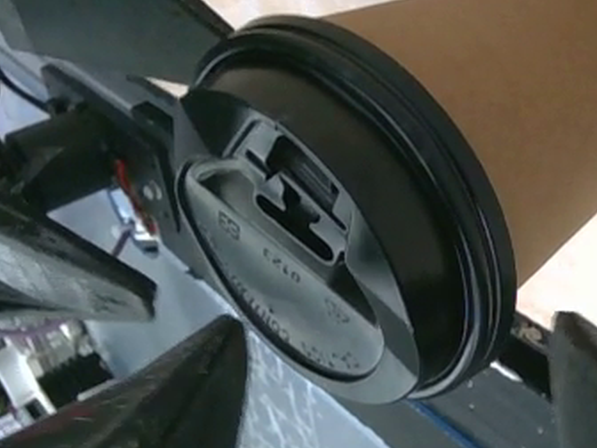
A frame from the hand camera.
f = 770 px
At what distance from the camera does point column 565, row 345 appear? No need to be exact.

12 centimetres

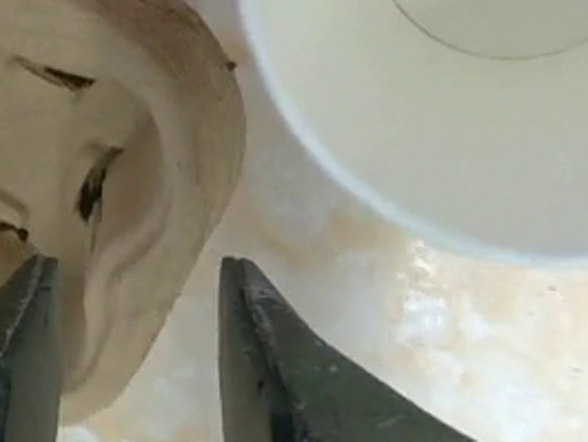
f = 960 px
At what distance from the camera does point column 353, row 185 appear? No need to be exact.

15 centimetres

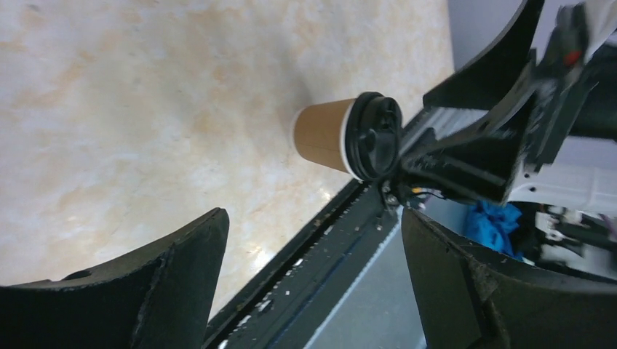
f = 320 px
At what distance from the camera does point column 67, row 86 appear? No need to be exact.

21 centimetres

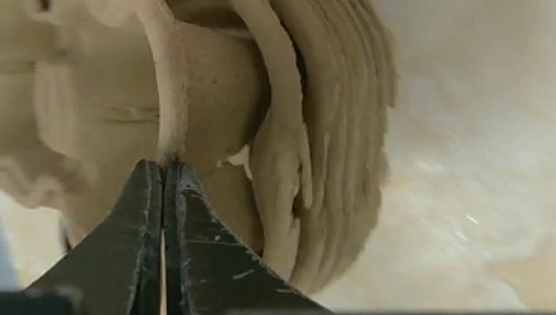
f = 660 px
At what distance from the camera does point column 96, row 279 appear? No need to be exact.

8 centimetres

